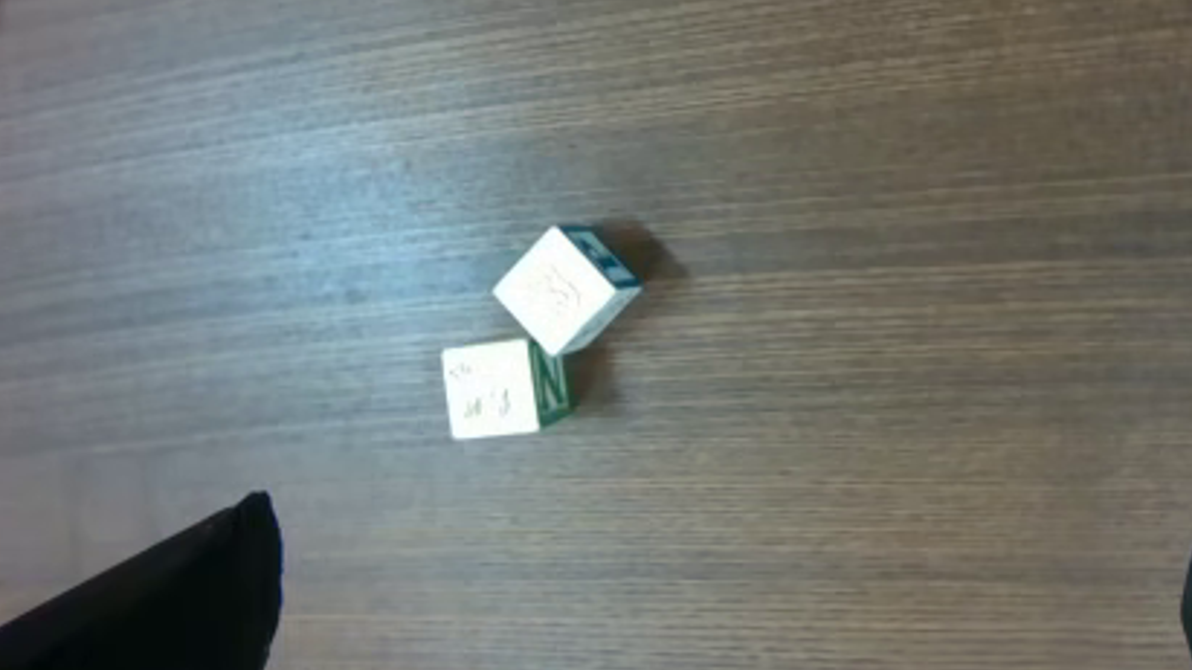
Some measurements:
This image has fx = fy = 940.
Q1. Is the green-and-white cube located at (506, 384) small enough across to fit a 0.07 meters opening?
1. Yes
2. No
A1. 1

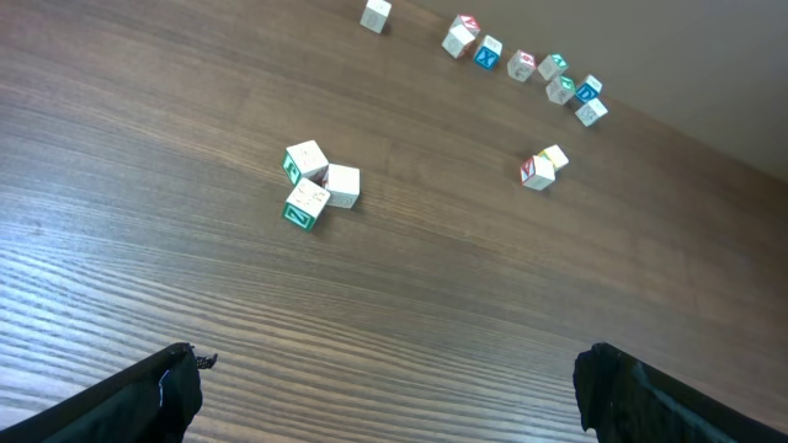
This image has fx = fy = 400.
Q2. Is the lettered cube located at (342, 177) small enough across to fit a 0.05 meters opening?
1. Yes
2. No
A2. 1

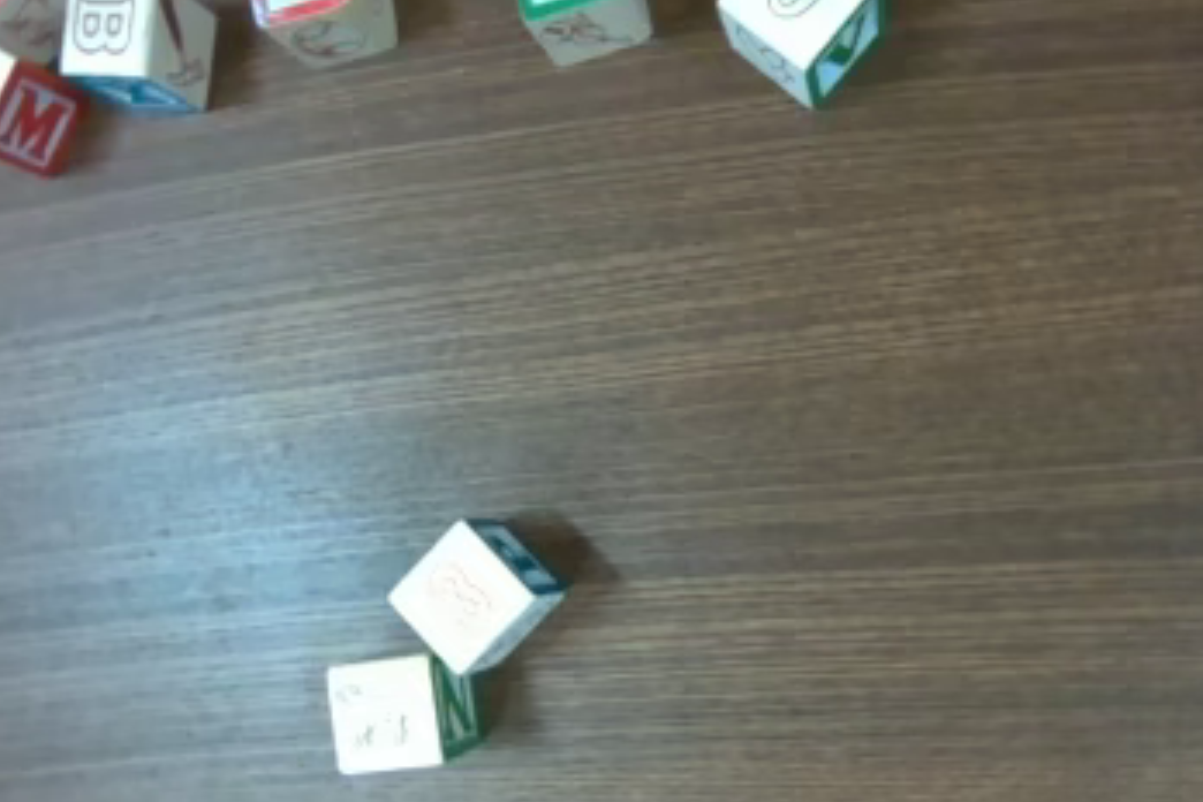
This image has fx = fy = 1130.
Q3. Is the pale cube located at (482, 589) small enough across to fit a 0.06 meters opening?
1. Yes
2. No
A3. 1

